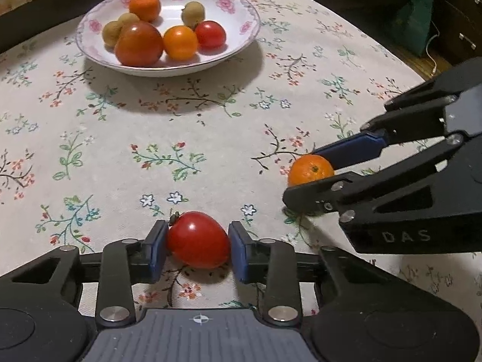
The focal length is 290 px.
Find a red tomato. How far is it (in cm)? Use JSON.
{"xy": [198, 240], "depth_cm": 13.6}
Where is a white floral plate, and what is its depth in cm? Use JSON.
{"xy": [227, 8], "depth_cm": 29.0}
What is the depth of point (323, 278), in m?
0.086
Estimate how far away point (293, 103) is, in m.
0.236
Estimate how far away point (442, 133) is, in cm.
11.7
